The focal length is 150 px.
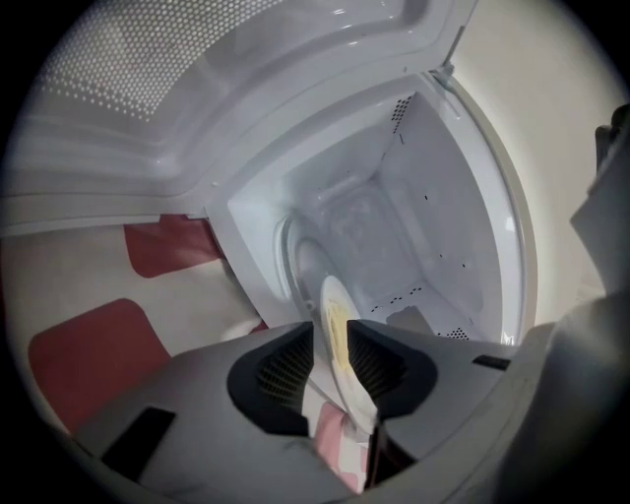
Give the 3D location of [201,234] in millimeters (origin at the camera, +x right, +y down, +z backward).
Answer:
(-118, -14, -121)

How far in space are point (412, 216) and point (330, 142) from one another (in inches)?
8.81

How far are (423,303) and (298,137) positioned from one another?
0.340 m

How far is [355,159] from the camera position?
0.197 m

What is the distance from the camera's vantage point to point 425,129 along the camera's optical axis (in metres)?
0.083

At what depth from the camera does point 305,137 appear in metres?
0.088

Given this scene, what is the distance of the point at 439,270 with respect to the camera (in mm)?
233

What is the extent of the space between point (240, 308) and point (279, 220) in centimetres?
11.1

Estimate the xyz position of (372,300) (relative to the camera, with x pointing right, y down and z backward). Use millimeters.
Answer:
(130, 132, -359)

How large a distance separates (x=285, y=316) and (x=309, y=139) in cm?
14.2

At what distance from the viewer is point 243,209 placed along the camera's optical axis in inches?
4.88

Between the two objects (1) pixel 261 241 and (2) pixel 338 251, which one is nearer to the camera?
(1) pixel 261 241

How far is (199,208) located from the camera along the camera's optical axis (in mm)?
99

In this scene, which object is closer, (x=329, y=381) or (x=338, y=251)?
(x=329, y=381)

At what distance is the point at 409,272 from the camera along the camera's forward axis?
0.329 metres

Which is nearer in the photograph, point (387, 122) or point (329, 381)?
point (387, 122)

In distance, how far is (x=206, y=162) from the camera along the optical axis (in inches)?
2.68
